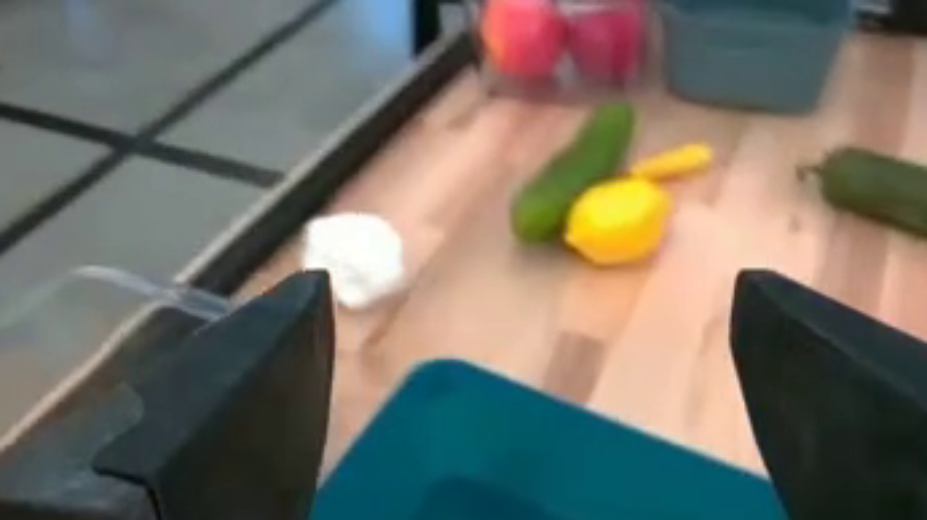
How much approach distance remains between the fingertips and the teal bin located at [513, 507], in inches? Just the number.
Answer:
9
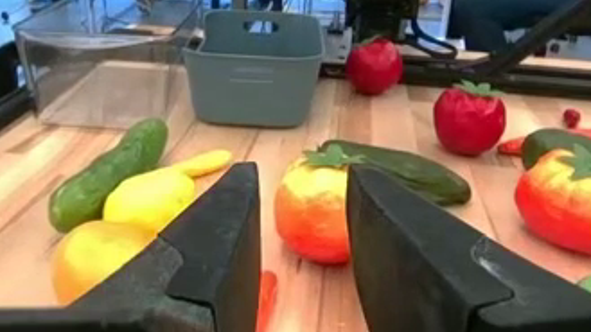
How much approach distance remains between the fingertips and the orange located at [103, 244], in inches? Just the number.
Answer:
7
